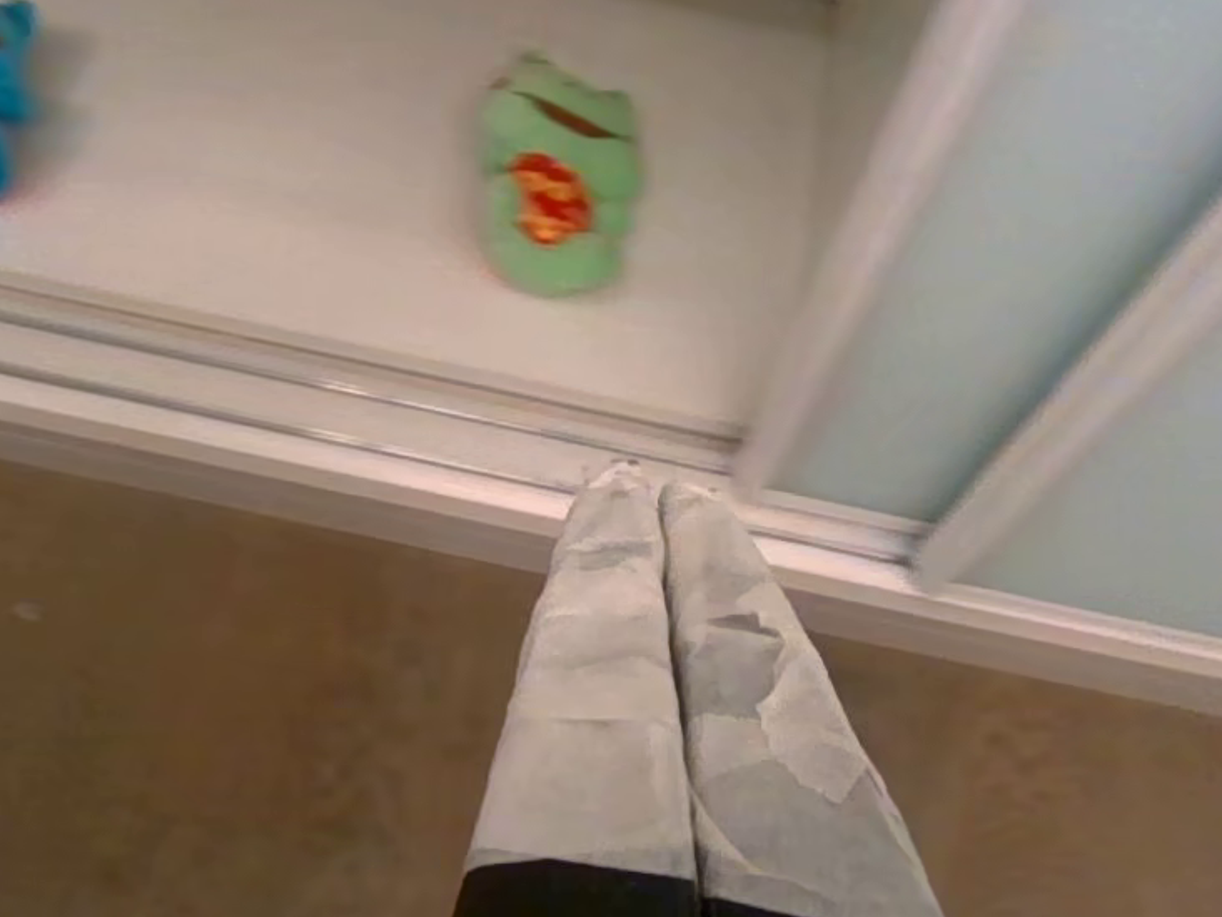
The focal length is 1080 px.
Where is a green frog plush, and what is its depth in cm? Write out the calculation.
Pixel: (558, 124)
Edge pixels: (561, 70), (561, 294)
Size in pixels = 294 - 70 = 224 px
Physical size ≈ 16.5 cm
Distance = focal length × physical size / size in pixels = 1080 × 16.5 / 224 = 79.6 cm
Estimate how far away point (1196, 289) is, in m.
0.47
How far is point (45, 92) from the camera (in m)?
0.83
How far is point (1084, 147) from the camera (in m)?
0.46
